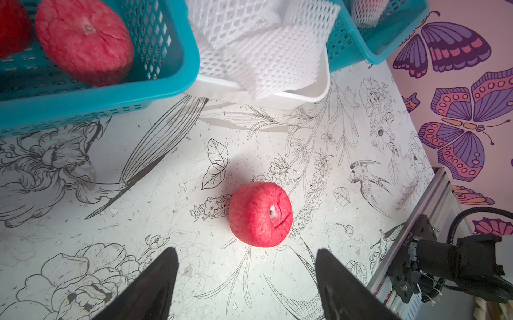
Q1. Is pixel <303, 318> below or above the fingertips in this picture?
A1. Below

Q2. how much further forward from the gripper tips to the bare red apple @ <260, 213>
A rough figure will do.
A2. 3 in

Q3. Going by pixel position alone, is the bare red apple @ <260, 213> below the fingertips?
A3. No

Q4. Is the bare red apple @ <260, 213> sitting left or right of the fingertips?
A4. Right

